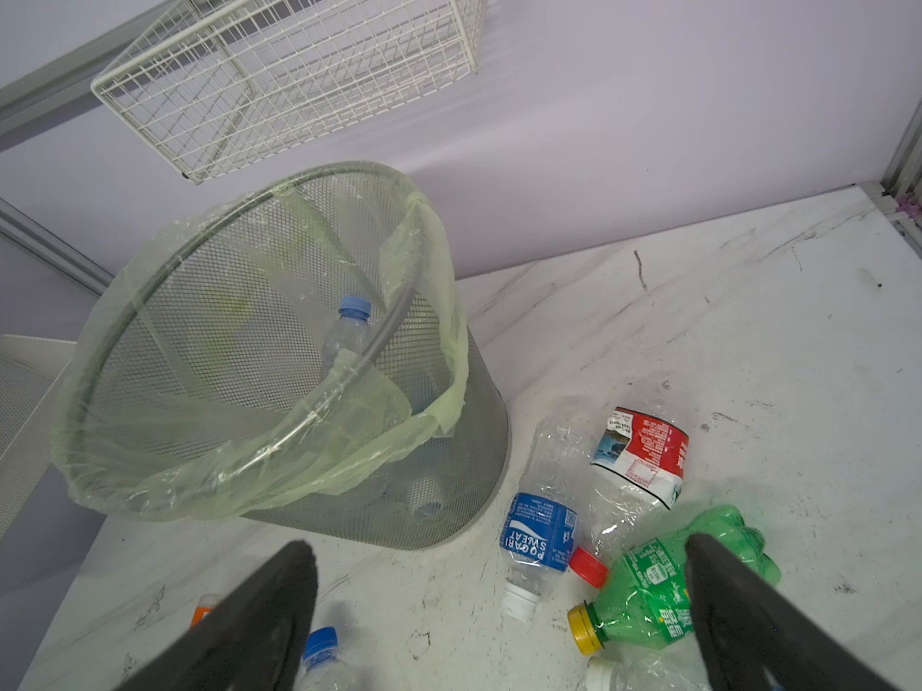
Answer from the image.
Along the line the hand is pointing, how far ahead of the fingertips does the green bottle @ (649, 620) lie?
Approximately 0.107 meters

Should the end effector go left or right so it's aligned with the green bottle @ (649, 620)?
Right

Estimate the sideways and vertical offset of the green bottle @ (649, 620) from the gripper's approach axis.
Right: 0.113 meters, then down: 0.214 meters

